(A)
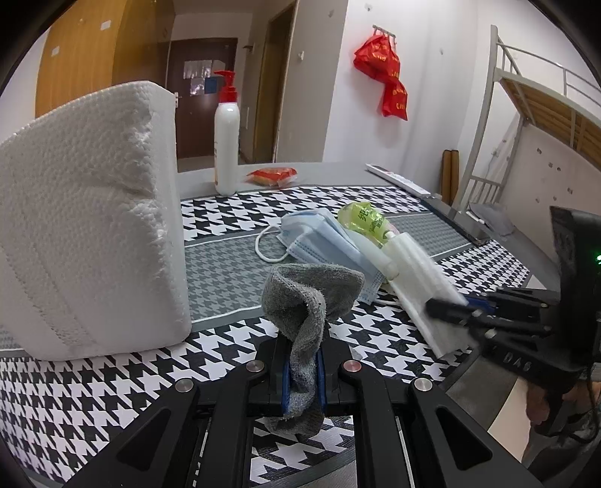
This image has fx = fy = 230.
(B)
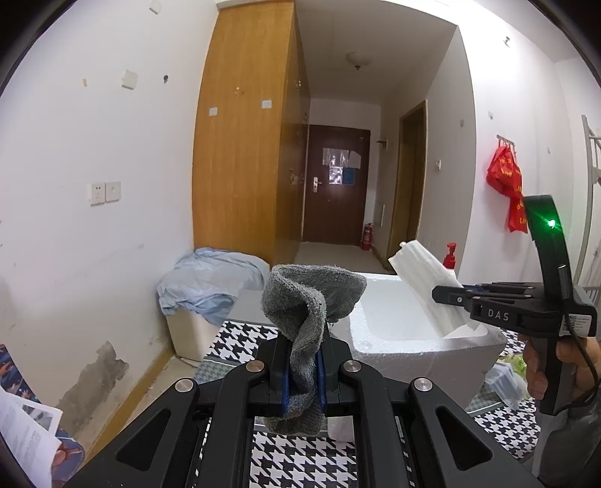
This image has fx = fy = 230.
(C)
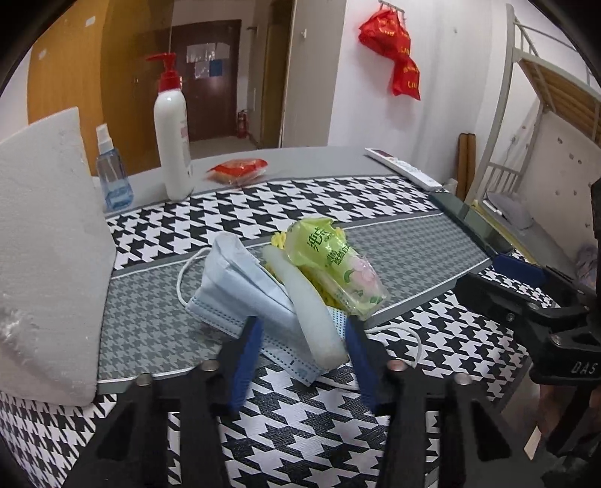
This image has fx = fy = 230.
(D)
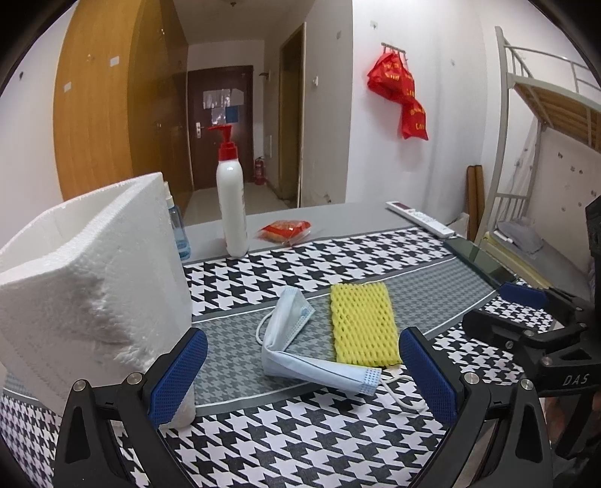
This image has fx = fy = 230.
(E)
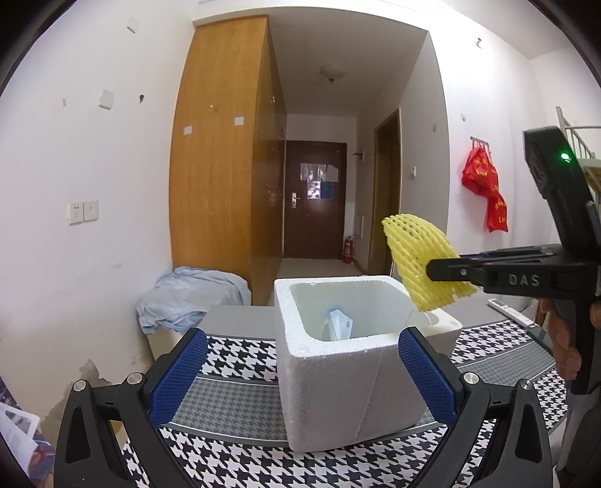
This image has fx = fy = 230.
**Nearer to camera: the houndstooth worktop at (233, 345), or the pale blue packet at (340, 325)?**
the pale blue packet

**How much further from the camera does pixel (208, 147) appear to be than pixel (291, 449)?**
1.071m

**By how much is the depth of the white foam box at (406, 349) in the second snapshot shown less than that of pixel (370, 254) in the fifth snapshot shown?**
2.818m

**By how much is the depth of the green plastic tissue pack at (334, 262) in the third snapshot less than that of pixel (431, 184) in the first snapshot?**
1.848m

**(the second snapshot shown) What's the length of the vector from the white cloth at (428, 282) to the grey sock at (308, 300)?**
0.200m

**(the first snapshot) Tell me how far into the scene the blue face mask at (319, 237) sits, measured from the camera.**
0.194m

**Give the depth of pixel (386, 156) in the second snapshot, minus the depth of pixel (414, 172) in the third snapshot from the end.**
2.708m

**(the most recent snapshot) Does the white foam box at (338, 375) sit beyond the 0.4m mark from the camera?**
no

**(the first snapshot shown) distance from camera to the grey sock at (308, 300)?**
0.078m

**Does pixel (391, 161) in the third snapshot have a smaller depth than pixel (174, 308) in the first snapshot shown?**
no

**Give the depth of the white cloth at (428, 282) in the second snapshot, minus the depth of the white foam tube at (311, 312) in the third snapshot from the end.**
0.108m

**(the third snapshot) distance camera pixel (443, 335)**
0.158m

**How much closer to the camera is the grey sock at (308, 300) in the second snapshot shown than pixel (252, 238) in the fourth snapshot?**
0.327m

